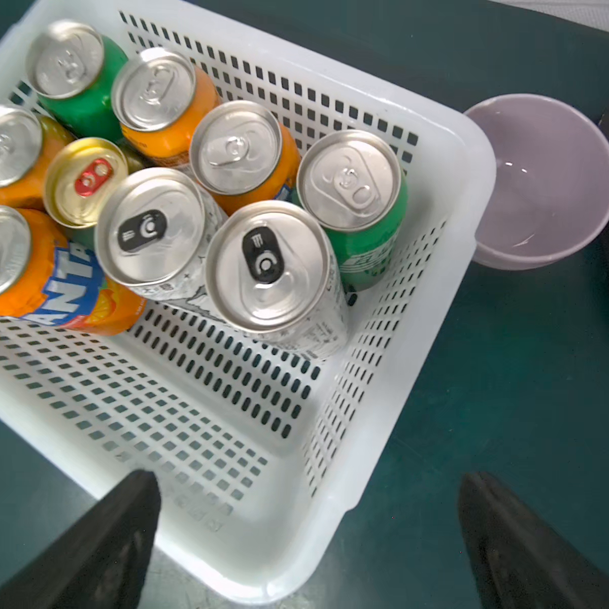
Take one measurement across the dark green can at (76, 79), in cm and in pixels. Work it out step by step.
Actual size ≈ 5.8 cm
Edge pixels: (27, 76), (112, 82)
Size in the image = √((112 − 27)² + (82 − 76)²) = 85 px
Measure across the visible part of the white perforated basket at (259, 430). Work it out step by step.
Actual size ≈ 27.2 cm
Edge pixels: (50, 460), (313, 52)
Size in the image = √((313 − 50)² + (460 − 52)²) = 485 px
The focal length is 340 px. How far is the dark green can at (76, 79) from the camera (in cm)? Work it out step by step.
Depth = focal length × actual size / size in the image = 340 × 5.8 / 85 = 23.2 cm
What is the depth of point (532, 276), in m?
0.279
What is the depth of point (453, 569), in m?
0.241
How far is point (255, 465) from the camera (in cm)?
24.1
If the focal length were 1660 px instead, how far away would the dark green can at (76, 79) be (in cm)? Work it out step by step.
Depth = focal length × actual size / size in the image = 1660 × 5.8 / 85 = 113.3 cm
